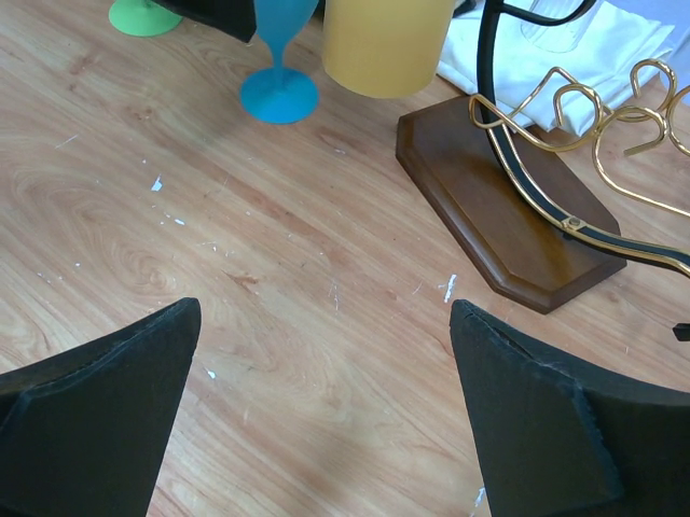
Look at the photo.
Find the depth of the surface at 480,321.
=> It's roughly 120 mm from the lens.
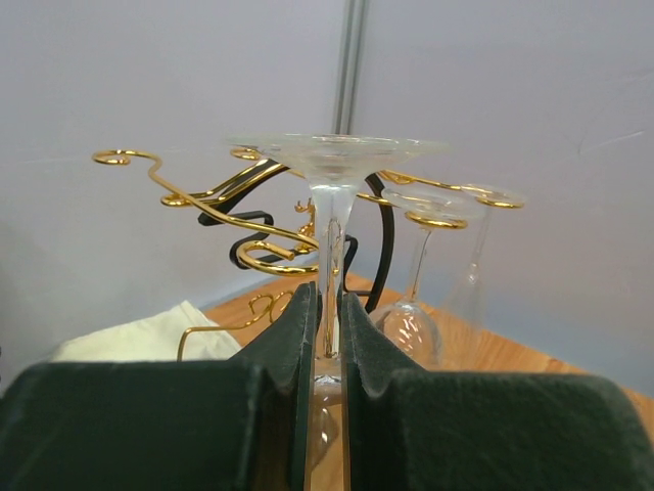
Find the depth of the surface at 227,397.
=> It's roughly 33 mm from the lens.
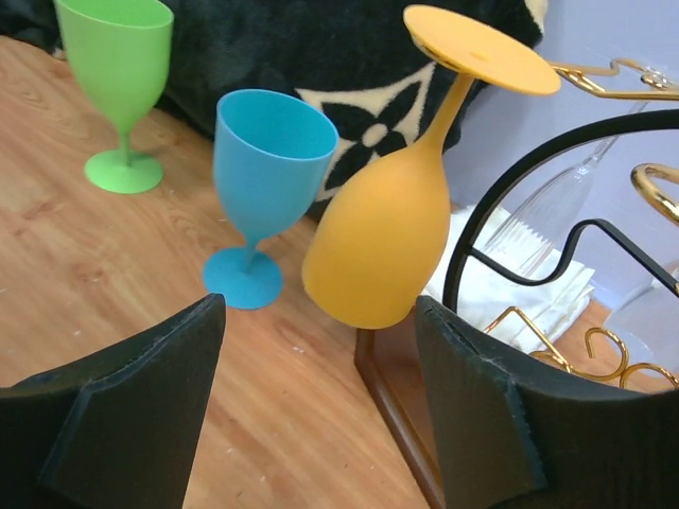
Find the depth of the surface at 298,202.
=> It's roughly 285 mm from the lens.
